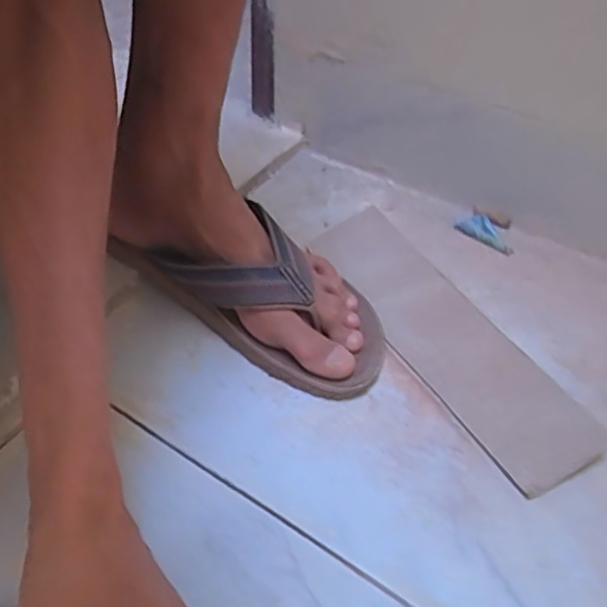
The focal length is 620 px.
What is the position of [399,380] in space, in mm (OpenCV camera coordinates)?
(73, 60, 487)

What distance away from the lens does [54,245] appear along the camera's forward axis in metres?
0.287

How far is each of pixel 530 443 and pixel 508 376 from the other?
0.053m

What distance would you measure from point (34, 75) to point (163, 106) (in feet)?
0.456

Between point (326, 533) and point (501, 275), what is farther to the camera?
point (501, 275)

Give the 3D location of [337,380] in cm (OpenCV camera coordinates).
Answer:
(2.4, 5.8, 46.0)

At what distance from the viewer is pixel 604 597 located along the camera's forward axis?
0.381 metres

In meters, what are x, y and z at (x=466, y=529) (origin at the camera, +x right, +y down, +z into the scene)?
(0.105, 0.146, 0.404)

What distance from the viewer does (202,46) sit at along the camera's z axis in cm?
39.6

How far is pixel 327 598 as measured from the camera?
368mm

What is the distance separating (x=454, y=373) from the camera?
18.94 inches

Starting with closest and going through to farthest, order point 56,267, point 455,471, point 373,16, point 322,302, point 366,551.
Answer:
1. point 56,267
2. point 366,551
3. point 455,471
4. point 322,302
5. point 373,16

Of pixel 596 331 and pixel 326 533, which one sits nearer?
pixel 326 533

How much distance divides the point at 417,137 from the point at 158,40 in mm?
286

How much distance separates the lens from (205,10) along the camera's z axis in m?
0.380

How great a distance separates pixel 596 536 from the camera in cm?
40.5

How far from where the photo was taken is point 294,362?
1.526 ft

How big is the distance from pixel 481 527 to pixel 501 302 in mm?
205

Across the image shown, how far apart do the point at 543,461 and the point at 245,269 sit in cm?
24.4

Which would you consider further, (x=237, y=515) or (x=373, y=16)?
(x=373, y=16)

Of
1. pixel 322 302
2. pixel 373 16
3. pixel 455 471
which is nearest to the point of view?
pixel 455 471

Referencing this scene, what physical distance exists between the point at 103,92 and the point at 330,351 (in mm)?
236

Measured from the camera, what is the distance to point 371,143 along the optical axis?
649mm
